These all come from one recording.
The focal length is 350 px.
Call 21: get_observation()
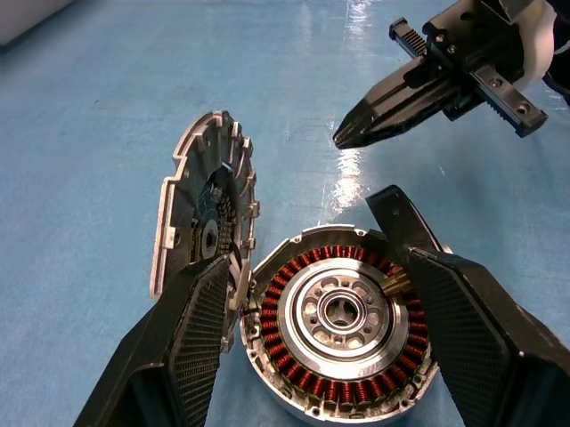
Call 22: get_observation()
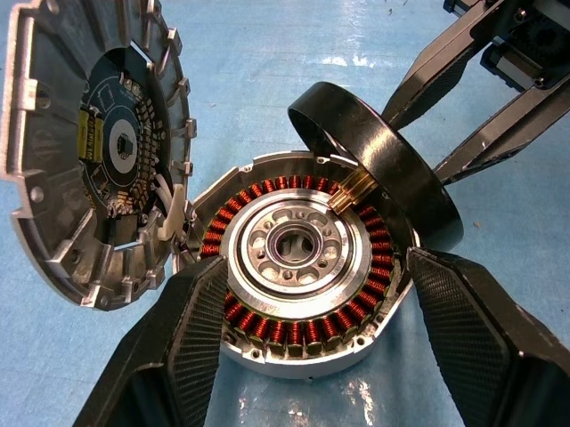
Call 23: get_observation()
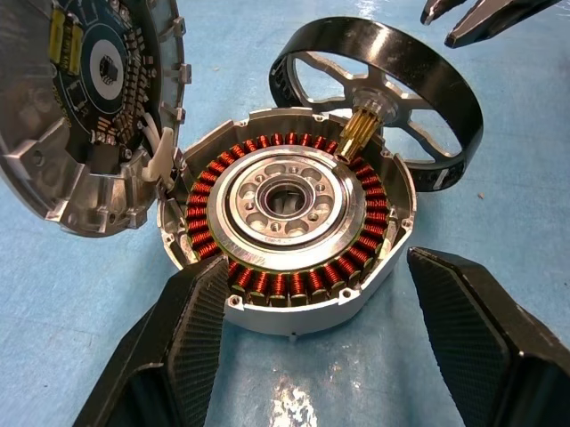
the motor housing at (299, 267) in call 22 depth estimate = 13 cm
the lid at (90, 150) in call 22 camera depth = 8 cm
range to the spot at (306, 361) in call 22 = 10 cm
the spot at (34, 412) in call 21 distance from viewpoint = 16 cm
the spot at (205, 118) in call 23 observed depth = 19 cm
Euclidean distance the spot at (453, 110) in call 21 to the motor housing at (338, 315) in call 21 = 14 cm
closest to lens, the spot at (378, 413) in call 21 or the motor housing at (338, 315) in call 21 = the spot at (378, 413) in call 21
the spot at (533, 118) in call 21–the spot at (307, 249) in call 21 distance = 12 cm
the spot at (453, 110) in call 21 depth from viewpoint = 20 cm
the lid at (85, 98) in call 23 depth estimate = 9 cm
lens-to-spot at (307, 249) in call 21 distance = 18 cm
